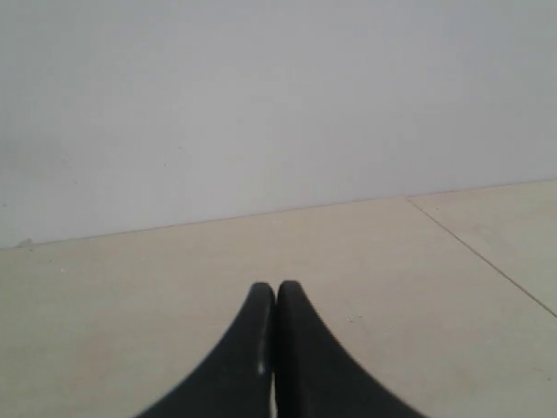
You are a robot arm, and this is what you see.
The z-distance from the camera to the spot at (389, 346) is 0.434 meters.
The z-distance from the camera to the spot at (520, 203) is 0.718 meters.
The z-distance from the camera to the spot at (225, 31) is 0.578 meters.
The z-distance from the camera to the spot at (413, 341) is 0.438 meters.
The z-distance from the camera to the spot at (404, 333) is 0.450 meters.
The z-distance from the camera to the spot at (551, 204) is 0.710 meters.
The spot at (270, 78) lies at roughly 0.619 meters from the camera.
